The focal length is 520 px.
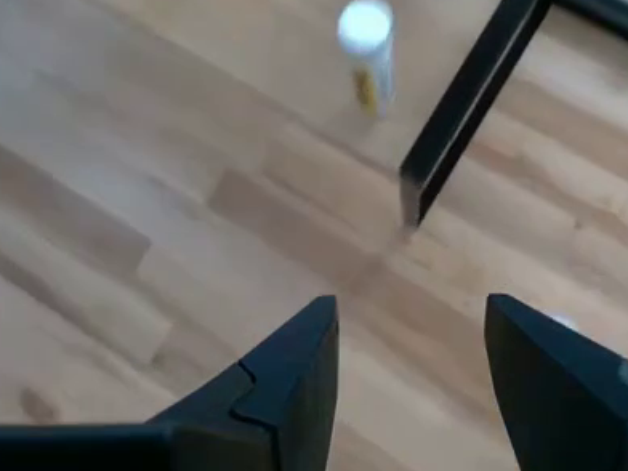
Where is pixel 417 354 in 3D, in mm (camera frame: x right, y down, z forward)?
(76, 87, 375)

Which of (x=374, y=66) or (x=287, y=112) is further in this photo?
(x=287, y=112)

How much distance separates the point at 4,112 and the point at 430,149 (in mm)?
391

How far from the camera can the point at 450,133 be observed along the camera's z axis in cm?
21.5

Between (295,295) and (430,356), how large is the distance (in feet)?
0.358

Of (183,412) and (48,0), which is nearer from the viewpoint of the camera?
(183,412)

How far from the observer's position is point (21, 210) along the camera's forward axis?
1.442 feet

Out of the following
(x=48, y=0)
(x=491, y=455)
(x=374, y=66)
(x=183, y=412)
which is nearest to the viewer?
(x=183, y=412)

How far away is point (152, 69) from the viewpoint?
0.437 meters

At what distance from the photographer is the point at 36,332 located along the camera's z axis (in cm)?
42.4

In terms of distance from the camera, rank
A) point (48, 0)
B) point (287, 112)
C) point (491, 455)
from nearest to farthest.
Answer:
1. point (287, 112)
2. point (491, 455)
3. point (48, 0)

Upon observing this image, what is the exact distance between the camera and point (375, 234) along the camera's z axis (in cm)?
39.1

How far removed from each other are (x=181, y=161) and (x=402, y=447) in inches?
10.81

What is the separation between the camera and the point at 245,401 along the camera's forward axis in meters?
0.065

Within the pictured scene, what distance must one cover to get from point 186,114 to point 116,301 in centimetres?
15.6

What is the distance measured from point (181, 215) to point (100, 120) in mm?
107

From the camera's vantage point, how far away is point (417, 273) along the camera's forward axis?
38.2 centimetres

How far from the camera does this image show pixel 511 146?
38.2cm

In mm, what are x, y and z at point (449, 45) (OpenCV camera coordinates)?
(67, -93, 248)

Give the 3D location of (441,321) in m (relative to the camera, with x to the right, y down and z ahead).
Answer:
(0.094, 0.063, 0.375)

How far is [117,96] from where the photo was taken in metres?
0.439

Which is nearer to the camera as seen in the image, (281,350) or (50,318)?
(281,350)

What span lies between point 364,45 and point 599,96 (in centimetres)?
28.3
